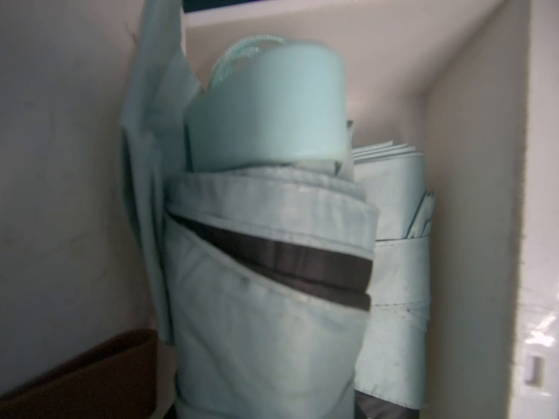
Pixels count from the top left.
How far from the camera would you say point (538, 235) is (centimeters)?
10.0 centimeters

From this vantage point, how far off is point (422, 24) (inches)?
5.0 inches

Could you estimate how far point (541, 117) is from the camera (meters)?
0.102 meters

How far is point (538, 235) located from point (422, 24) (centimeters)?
10.6 centimeters

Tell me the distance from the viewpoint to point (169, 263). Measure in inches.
3.0 inches

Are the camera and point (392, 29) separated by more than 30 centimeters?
nope

